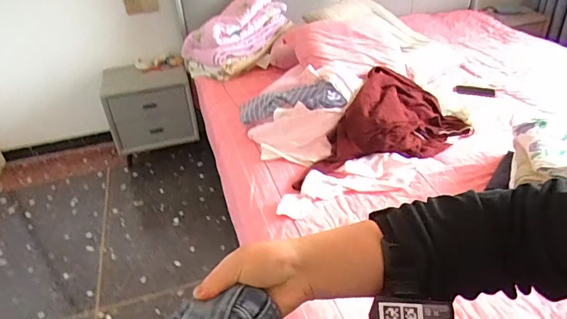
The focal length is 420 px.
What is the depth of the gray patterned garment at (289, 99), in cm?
145.6
